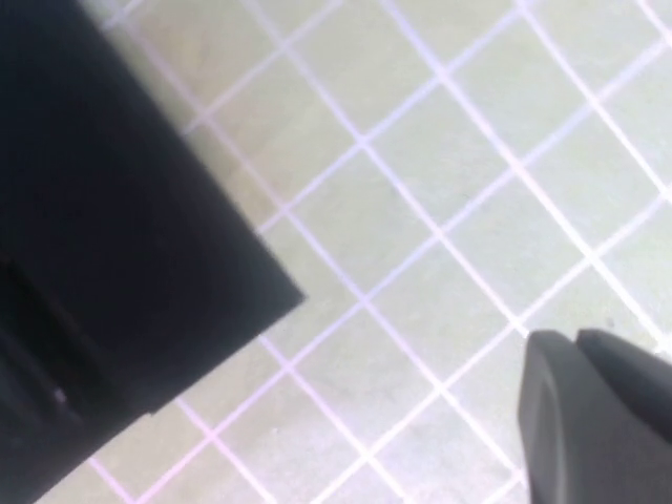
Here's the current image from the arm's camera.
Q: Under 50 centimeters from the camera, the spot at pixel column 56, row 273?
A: Yes
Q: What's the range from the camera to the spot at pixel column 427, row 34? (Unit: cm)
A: 25.8 centimeters
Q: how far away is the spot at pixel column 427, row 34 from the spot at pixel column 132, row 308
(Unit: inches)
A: 6.2 inches
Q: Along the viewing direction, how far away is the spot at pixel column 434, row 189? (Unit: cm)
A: 26.0 centimeters
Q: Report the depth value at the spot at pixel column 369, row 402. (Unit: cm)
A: 26.3 centimeters
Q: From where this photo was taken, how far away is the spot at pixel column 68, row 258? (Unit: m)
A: 0.212 meters
